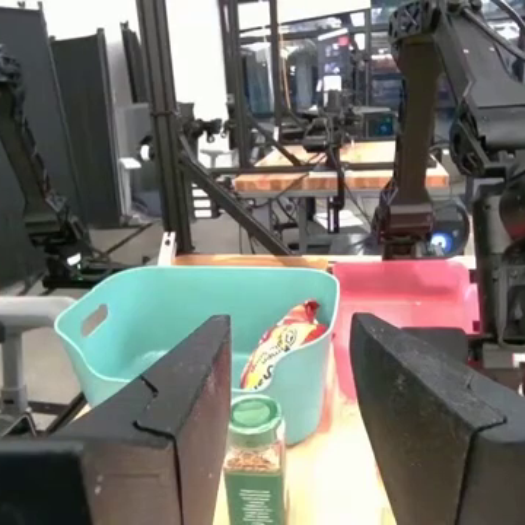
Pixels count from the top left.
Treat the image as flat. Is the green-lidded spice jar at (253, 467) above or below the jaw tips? below
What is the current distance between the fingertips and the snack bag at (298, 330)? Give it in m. 0.360 m
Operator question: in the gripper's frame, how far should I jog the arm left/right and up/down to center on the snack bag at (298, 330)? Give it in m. right by 0.031 m, down by 0.172 m
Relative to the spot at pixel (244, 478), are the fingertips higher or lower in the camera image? higher
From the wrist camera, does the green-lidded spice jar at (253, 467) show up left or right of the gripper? left
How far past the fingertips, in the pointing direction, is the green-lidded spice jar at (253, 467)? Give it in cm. 15.8 cm
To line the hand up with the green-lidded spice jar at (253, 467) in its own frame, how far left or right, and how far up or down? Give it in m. left by 0.012 m, down by 0.191 m
